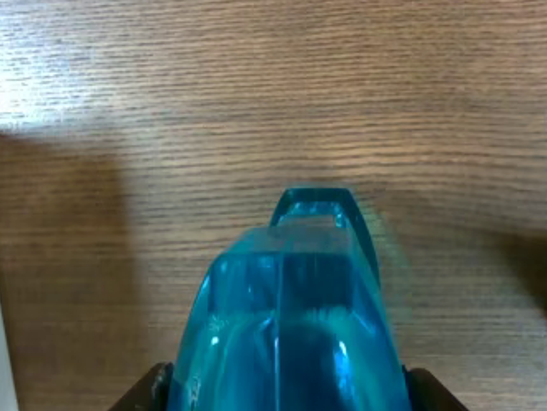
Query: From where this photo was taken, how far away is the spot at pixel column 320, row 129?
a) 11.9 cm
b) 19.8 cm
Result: b) 19.8 cm
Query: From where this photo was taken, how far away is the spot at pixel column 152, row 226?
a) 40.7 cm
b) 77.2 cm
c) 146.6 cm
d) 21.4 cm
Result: d) 21.4 cm
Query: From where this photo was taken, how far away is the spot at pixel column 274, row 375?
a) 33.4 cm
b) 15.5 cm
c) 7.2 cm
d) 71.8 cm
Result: c) 7.2 cm
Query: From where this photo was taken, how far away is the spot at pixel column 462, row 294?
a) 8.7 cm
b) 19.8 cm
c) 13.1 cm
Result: b) 19.8 cm
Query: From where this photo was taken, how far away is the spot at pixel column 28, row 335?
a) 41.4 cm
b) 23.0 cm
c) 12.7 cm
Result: b) 23.0 cm
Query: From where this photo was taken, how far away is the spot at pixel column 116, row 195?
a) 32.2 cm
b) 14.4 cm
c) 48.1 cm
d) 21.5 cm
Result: d) 21.5 cm
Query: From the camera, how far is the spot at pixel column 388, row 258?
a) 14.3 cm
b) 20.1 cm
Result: b) 20.1 cm
